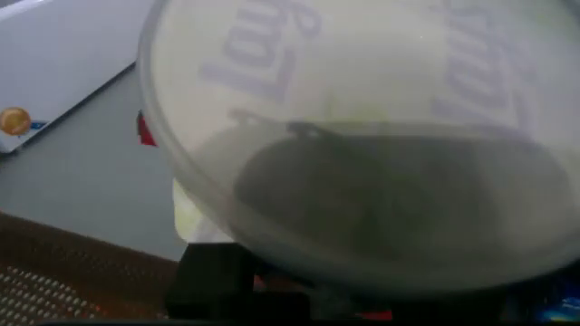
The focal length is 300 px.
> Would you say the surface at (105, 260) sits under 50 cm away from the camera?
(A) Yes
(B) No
(A)
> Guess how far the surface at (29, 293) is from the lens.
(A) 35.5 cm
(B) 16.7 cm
(A)
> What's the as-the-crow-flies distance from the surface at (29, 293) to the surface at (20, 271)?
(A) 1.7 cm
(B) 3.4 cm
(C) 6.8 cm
(B)
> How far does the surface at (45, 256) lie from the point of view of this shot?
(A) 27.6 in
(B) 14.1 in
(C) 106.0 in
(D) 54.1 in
(B)
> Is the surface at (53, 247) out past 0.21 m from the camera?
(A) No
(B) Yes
(B)
